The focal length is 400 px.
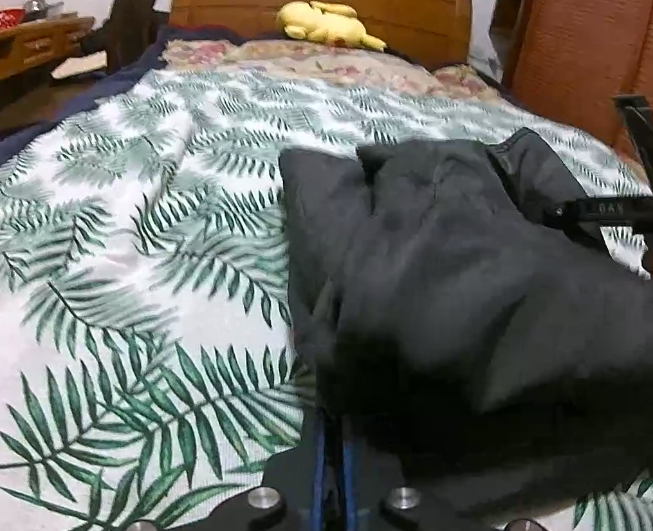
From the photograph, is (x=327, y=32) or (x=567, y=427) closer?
(x=567, y=427)

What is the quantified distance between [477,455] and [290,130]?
1.678 ft

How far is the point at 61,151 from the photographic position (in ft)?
1.404

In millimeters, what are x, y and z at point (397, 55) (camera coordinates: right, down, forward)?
(308, -948, 1577)

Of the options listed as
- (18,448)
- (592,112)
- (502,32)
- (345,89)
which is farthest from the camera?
(502,32)

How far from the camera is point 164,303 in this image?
0.215 m

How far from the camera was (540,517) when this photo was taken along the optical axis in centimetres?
11.5

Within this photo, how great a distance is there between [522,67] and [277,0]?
114.2 centimetres

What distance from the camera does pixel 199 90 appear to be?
2.398ft

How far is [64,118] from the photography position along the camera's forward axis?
1.778 ft

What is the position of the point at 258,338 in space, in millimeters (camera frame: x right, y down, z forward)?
(-35, 38, 201)

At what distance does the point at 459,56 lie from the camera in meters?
1.783

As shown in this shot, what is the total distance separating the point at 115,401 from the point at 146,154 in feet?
1.072

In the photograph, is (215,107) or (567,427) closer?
(567,427)

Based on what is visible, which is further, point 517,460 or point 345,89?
point 345,89

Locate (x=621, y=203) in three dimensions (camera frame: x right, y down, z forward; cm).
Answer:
(21.6, -5.4, 23.1)

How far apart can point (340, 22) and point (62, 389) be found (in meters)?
1.751

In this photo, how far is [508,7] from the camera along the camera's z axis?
5.364 ft

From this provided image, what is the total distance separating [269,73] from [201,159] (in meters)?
0.724

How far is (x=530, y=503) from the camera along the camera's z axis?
119 mm

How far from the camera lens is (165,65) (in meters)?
1.066

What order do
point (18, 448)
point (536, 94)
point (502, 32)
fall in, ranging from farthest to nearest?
point (502, 32), point (536, 94), point (18, 448)

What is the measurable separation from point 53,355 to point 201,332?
0.082 meters
